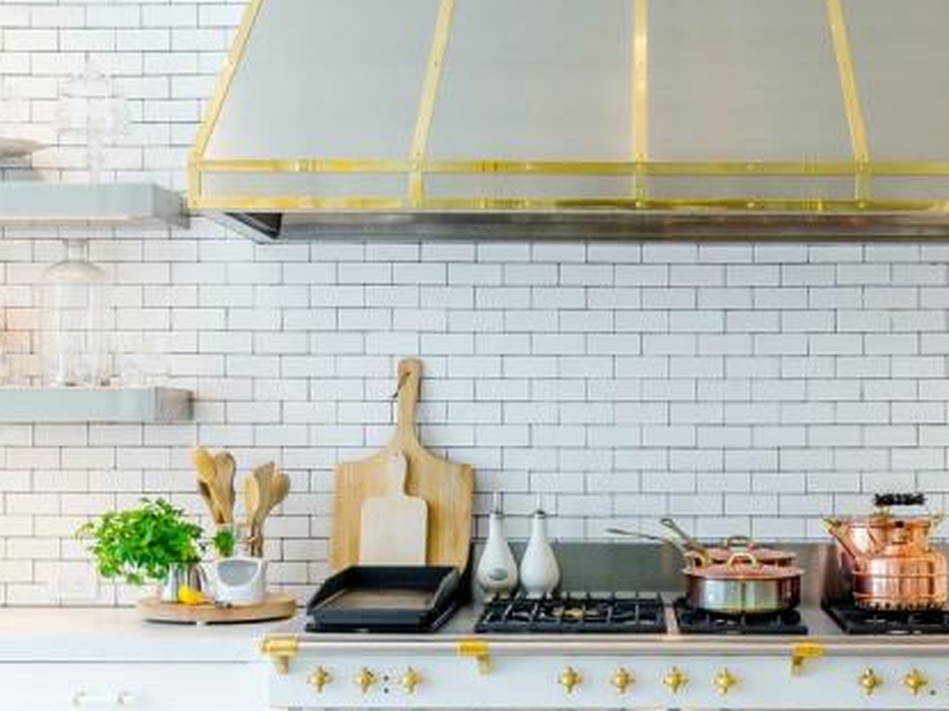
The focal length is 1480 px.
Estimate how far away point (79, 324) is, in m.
3.797
